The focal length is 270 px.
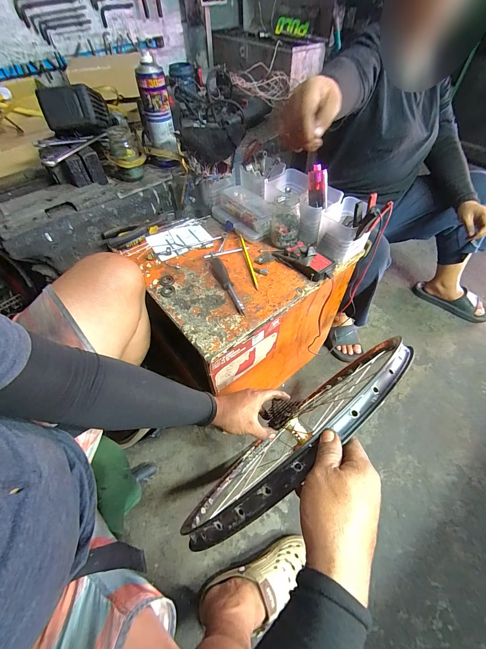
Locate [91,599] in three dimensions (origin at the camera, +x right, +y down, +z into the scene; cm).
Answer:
(-17.9, 32.5, 32.4)

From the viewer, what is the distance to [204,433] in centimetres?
86.0

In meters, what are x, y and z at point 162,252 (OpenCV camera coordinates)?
(-0.189, -0.171, 0.646)

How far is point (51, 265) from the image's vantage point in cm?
63.8

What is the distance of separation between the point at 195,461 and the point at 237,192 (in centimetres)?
77.0

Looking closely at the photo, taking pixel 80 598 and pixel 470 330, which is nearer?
pixel 80 598

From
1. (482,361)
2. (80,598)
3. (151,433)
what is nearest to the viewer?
(80,598)

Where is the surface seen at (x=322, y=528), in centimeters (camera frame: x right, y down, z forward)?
(7.0, 17.8, 23.9)

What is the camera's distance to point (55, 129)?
0.634 metres

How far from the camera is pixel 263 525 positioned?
725 mm

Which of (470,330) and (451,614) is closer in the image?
(451,614)

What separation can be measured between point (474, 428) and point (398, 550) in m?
0.447

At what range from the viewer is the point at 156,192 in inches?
28.04

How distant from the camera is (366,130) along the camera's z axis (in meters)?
0.749

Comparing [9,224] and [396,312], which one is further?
[396,312]

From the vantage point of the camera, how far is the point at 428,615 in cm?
62.4

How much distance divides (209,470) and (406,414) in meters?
0.645

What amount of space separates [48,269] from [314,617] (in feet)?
2.520

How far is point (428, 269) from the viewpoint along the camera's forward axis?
50.99 inches

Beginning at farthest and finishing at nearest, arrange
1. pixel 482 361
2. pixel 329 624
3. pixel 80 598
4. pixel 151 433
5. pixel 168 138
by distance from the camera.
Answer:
1. pixel 482 361
2. pixel 151 433
3. pixel 168 138
4. pixel 80 598
5. pixel 329 624

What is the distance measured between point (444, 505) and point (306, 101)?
0.987 meters

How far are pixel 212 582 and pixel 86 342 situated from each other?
2.050ft

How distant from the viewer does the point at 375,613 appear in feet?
2.066
